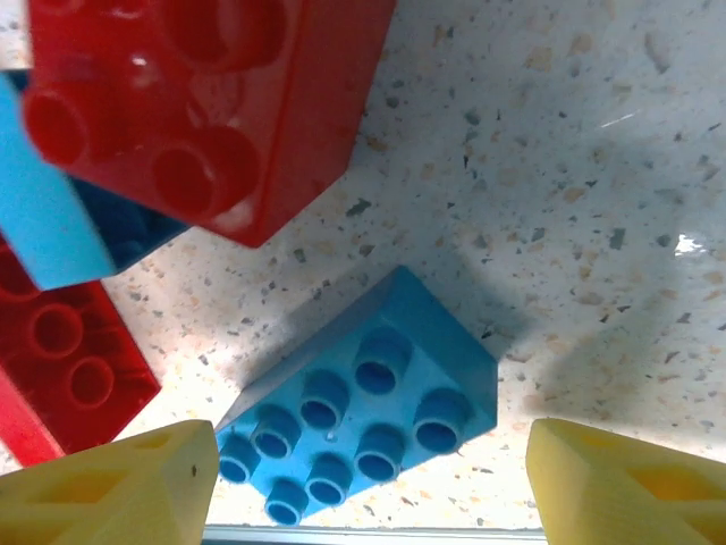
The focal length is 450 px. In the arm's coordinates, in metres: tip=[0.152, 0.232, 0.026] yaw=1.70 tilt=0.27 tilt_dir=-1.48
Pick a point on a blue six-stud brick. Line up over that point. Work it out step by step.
Blue six-stud brick: pixel (363, 416)
Where the gripper would land: (371, 442)
Offset right in the picture ≈ -0.001 m
Offset up in the picture ≈ 0.007 m
Picture right, in the arm's axes = (cos(yaw), sin(yaw)) = (cos(1.70), sin(1.70)) = (-0.129, 0.992)
Picture up, in the arm's axes = (-sin(yaw), cos(yaw)) = (-0.992, -0.129)
Move = offset right × picture right + offset up × picture up = -0.001 × (-0.129, 0.992) + 0.007 × (-0.992, -0.129) = (-0.007, -0.002) m
Goal = tip + move = (0.152, 0.232) + (-0.007, -0.002) = (0.145, 0.230) m
Distance to move = √((-0.007)² + (-0.002)²) = 0.007 m
Lined up to begin with (within 0.02 m)? 0.007 < 0.02, so yes
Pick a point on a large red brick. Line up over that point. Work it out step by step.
Large red brick: pixel (194, 102)
Where the gripper would land: (371, 442)
Offset right in the picture ≈ -0.014 m
Offset up in the picture ≈ 0.067 m
Picture right, in the arm's axes = (cos(yaw), sin(yaw)) = (cos(1.70), sin(1.70)) = (-0.129, 0.992)
Picture up, in the arm's axes = (-sin(yaw), cos(yaw)) = (-0.992, -0.129)
Move = offset right × picture right + offset up × picture up = -0.014 × (-0.129, 0.992) + 0.067 × (-0.992, -0.129) = (-0.065, -0.023) m
Goal = tip + move = (0.152, 0.232) + (-0.065, -0.023) = (0.087, 0.209) m
Distance to move = √((-0.065)² + (-0.023)²) = 0.069 m
Lined up to begin with (within 0.02 m)? 0.069 ≥ 0.02, so no
